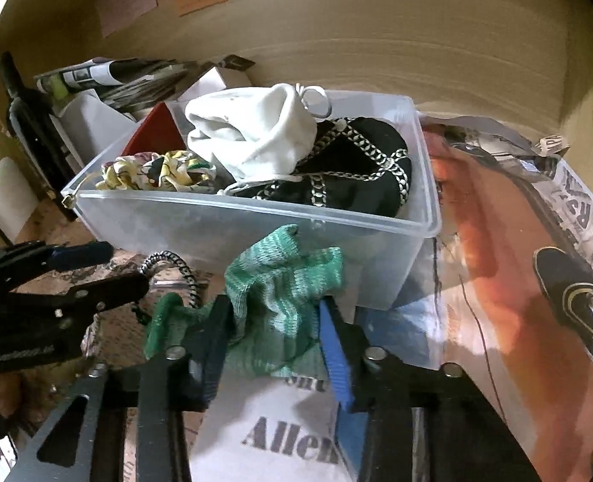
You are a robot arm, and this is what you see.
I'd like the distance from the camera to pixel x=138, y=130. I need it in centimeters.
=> 17.2 centimetres.
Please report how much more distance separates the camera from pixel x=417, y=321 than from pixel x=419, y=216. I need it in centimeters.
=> 3.0 centimetres.
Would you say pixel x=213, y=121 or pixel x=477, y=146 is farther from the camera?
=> Pixel x=477, y=146.
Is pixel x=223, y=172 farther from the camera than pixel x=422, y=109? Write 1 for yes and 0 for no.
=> 0
